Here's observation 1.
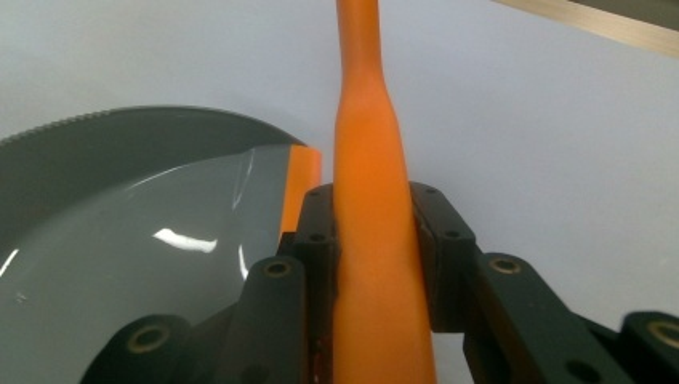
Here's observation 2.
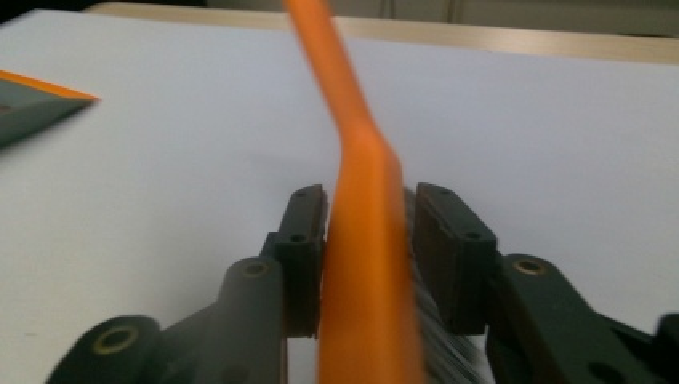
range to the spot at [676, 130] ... 21.7 cm
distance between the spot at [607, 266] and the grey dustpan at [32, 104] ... 40.6 cm
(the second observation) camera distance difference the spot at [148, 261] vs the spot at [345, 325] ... 10.2 cm
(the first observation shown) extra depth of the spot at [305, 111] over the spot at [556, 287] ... 6.1 cm
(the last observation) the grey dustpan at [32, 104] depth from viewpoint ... 28.0 cm
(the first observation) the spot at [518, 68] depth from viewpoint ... 24.8 cm
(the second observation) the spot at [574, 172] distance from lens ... 20.0 cm
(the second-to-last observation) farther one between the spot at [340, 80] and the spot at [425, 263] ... the spot at [340, 80]
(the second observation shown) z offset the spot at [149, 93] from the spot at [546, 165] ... 9.7 cm
